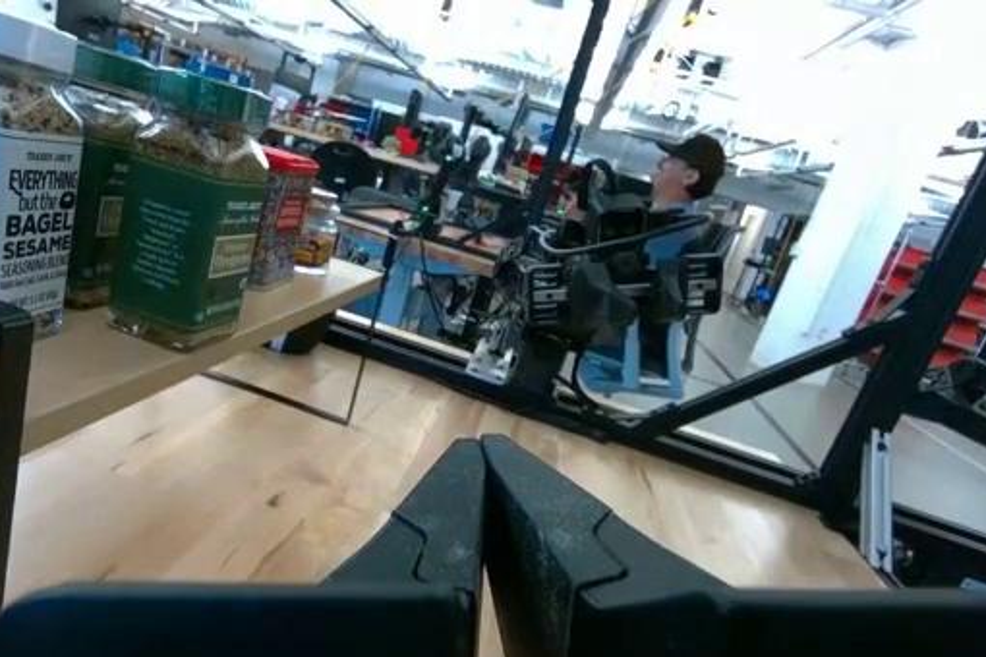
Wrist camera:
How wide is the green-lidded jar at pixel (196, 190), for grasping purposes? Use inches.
2.1 inches
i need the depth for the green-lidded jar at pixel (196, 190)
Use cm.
24.1 centimeters
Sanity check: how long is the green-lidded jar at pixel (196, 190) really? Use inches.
4.2 inches
